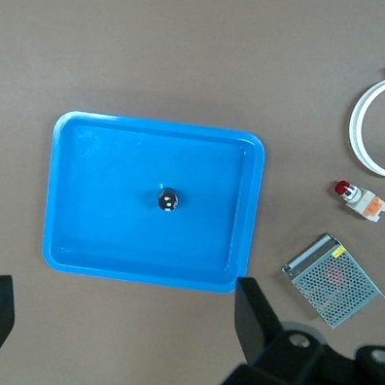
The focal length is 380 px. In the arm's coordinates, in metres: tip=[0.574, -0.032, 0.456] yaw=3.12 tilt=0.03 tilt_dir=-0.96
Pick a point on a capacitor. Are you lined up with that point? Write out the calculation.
Capacitor: at (167, 200)
Spot straight below the gripper: (146, 174)
Offset right in the image ≈ 0.033 m
Offset up in the image ≈ -0.035 m
Image right, in the arm's axes = (cos(yaw), sin(yaw)) = (cos(3.12), sin(3.12)) = (-1.000, 0.022)
Image up, in the arm's axes = (-sin(yaw), cos(yaw)) = (-0.022, -1.000)
Move = offset right * image right + offset up * image up = 0.033 * (-1.000, 0.022) + (-0.035) * (-0.022, -1.000) = (-0.032, 0.036) m
Goal = tip + move = (0.574, -0.032) + (-0.032, 0.036) = (0.542, 0.004) m
Length of the move = sqrt((-0.032)^2 + 0.036^2) = 0.048 m
Lined up (within 0.02 m)? 0.048 >= 0.02, so no
